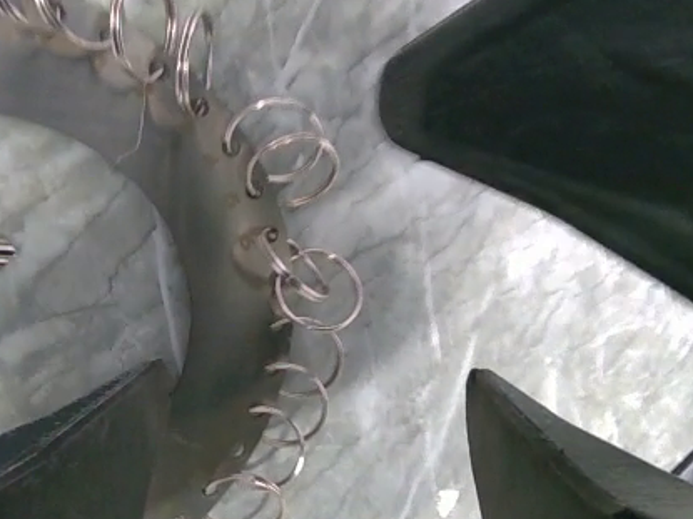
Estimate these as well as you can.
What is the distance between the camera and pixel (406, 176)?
Pixel (406, 176) has a depth from the camera of 0.183 metres.

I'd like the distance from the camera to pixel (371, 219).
Looking through the camera, pixel (371, 219) is about 0.180 metres away.

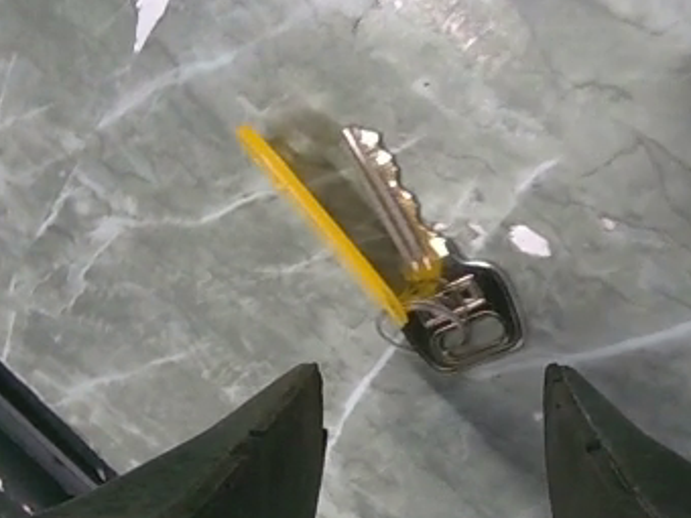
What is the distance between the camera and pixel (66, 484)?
Pixel (66, 484) has a depth from the camera of 0.246 metres.

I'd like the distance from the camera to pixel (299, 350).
Looking through the camera, pixel (299, 350) is about 0.182 metres away.

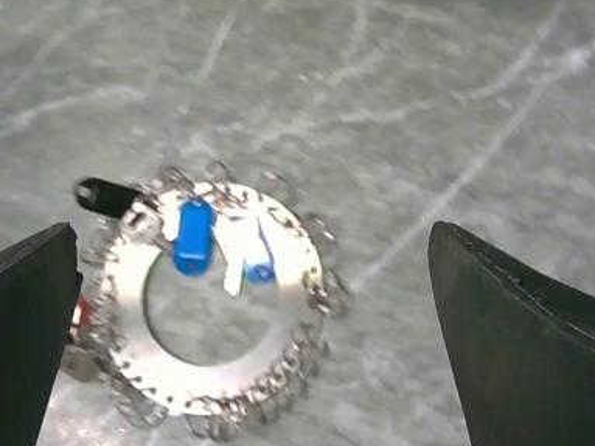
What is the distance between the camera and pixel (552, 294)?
Pixel (552, 294) has a depth from the camera of 0.100 metres.

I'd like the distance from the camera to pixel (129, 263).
Looking through the camera, pixel (129, 263) is about 0.394 metres away.

